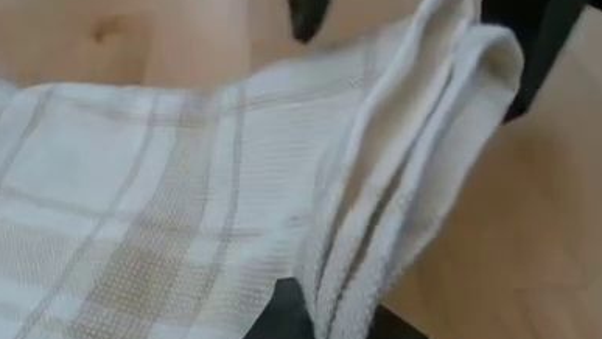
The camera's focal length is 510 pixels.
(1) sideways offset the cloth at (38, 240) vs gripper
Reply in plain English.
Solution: 8.0 centimeters to the left to line up with the cloth.
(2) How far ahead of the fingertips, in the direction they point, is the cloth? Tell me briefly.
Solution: 4.5 centimeters along the approach axis.
